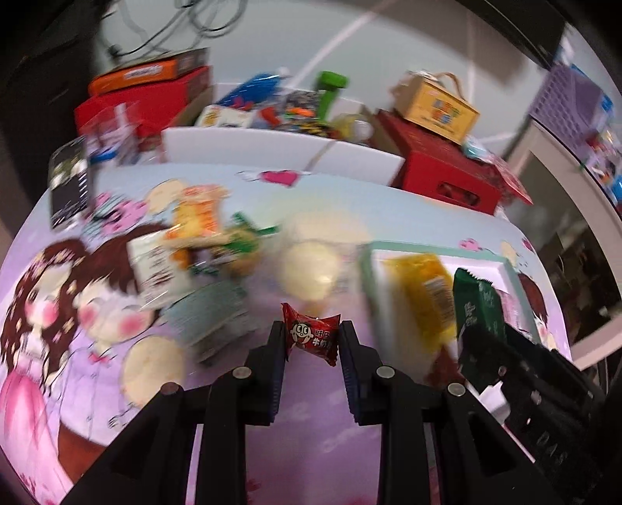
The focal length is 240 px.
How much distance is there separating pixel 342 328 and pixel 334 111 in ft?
2.065

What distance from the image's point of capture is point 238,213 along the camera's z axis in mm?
253

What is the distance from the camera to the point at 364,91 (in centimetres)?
50.6

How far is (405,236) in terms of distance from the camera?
0.308 meters

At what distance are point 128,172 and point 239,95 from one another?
325 millimetres

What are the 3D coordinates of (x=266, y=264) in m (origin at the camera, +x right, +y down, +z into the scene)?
(-0.041, -0.003, 0.227)

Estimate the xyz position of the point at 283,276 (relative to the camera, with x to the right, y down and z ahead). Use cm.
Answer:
(-2.3, 0.8, 21.3)

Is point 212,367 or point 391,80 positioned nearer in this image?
point 212,367

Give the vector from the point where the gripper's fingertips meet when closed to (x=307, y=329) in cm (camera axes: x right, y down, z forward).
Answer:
(-0.1, -0.5, -1.9)

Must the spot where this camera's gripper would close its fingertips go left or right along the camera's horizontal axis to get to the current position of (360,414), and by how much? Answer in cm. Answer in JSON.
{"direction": "right", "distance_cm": 1.7}

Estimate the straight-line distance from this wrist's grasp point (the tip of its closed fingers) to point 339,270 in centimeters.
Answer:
8.5

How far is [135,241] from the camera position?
0.198m

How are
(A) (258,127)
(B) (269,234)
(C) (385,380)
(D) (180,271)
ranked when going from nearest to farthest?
(C) (385,380) < (D) (180,271) < (B) (269,234) < (A) (258,127)

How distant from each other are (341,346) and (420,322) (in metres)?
0.156

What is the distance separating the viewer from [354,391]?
75 millimetres

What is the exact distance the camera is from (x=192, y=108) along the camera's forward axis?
1.208 ft

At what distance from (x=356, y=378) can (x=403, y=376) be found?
17 mm

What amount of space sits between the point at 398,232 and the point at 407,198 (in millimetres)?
102

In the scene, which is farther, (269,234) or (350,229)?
(350,229)

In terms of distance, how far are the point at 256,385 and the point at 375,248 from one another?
207 mm

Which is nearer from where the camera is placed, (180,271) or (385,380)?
(385,380)

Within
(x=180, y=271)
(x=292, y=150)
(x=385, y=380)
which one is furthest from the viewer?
(x=292, y=150)

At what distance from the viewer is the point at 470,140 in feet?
1.657

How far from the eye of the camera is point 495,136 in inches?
22.17

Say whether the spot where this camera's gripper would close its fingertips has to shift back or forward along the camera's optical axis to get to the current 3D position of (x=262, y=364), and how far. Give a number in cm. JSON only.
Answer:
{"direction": "back", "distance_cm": 4.4}

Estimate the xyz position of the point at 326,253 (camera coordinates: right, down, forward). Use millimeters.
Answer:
(15, -12, 209)

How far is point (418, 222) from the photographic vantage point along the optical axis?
33.7cm
